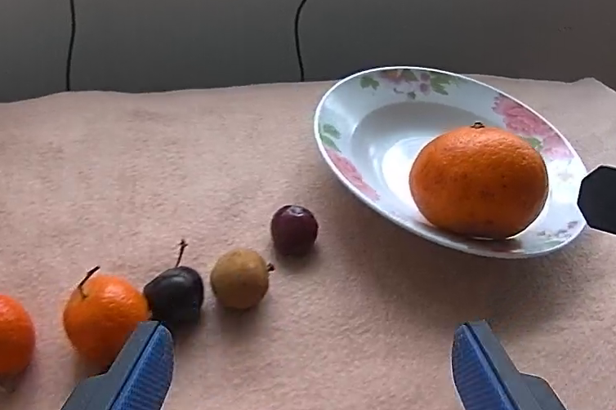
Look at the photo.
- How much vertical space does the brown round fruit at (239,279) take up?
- ~2.1 centimetres
